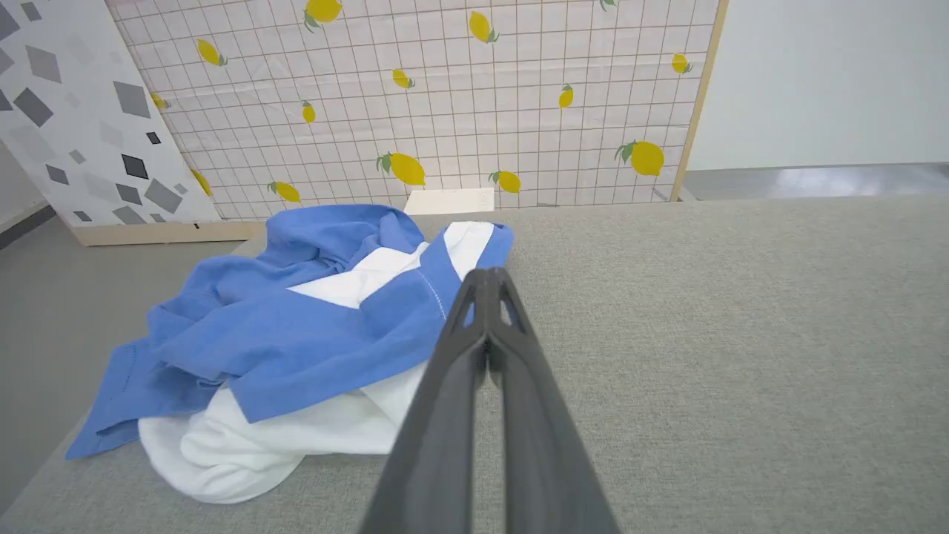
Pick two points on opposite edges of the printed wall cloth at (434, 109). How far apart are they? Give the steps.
Actual size ≈ 124.9 cm
Opposite edges: (163, 109), (692, 109)
Apparent size = 692 − 163 = 529 px
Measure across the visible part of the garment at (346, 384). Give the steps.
Actual size ≈ 11.4 cm
Opposite edges: (303, 283), (375, 453)
Apparent size = √((375 − 303)² + (453 − 283)²) = 185 px
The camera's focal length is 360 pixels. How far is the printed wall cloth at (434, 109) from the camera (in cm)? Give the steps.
Depth = focal length × actual size ÷ apparent size = 360 × 124.9 ÷ 529 = 85.0 cm
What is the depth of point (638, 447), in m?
0.19
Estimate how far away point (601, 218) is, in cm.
39.8
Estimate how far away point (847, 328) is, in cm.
24.0
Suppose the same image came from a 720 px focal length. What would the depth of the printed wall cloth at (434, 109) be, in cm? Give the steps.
Depth = focal length × actual size ÷ apparent size = 720 × 124.9 ÷ 529 = 170.0 cm
